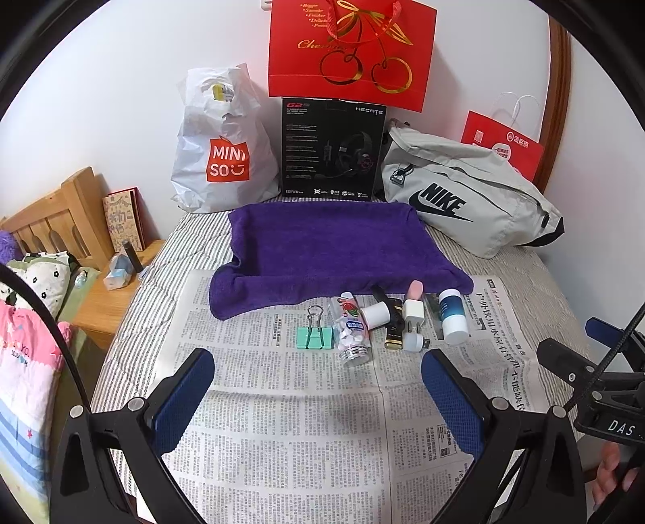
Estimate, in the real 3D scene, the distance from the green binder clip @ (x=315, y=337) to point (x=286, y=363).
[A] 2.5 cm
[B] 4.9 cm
B
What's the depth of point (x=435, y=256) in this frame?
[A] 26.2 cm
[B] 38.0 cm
B
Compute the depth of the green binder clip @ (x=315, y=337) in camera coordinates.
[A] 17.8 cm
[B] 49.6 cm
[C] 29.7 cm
C
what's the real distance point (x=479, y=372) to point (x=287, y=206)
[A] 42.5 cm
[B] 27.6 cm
A
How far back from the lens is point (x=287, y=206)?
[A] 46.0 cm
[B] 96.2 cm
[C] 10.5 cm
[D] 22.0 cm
A
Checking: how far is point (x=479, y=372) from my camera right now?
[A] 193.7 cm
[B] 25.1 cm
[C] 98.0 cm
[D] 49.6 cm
B
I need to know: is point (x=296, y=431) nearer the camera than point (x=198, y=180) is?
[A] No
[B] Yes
B
